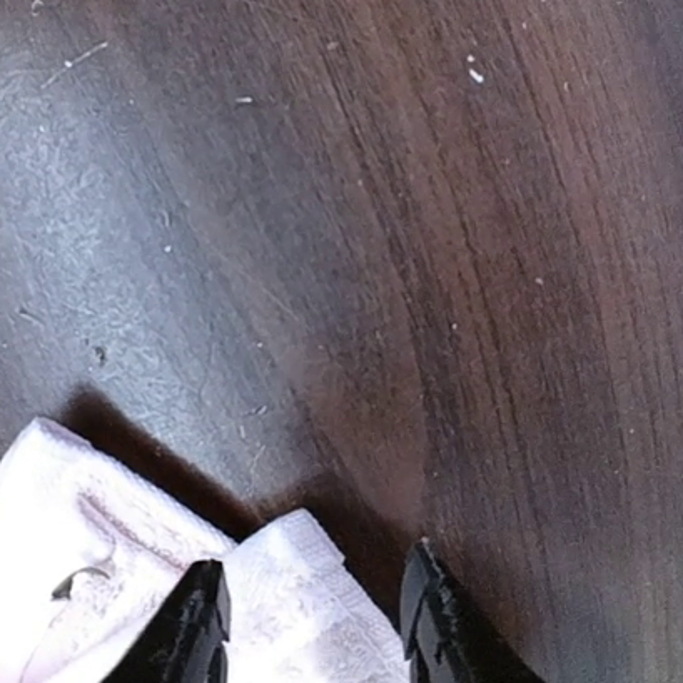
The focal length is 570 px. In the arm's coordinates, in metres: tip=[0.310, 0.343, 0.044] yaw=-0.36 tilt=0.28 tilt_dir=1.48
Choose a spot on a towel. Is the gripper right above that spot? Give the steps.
Towel: at (77, 553)
Spot straight below the gripper: (325, 511)
Gap right in the picture: about -0.058 m
Gap up in the picture: about -0.011 m
Picture right, in the arm's axes = (cos(yaw), sin(yaw)) = (cos(-0.36), sin(-0.36)) = (0.936, -0.352)
Picture up, in the arm's axes = (-sin(yaw), cos(yaw)) = (0.352, 0.936)
Move = gap right * picture right + gap up * picture up = -0.058 * (0.936, -0.352) + (-0.011) * (0.352, 0.936) = (-0.058, 0.010) m
Goal = tip + move = (0.310, 0.343) + (-0.058, 0.010) = (0.252, 0.353) m
Length of the move = sqrt((-0.058)^2 + 0.010^2) = 0.059 m
Lined up (within 0.02 m)? 0.059 >= 0.02, so no
